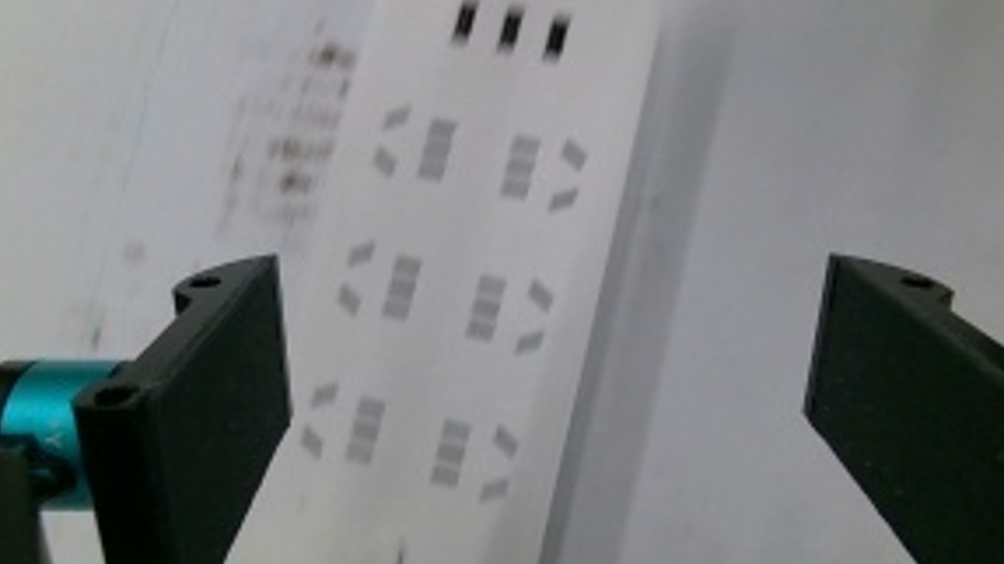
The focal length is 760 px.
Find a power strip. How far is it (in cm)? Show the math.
Pixel: (442, 310)
Endpoints: (308, 268), (590, 335)
Span in the image = √((590 − 308)² + (335 − 268)²) = 290 px
Real span ≈ 8.5 cm
Distance from the camera = focal length × real span / span in the image = 760 × 8.5 / 290 = 22.3 cm
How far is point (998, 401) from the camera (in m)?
0.074
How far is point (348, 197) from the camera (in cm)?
22.6
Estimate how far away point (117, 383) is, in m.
0.075
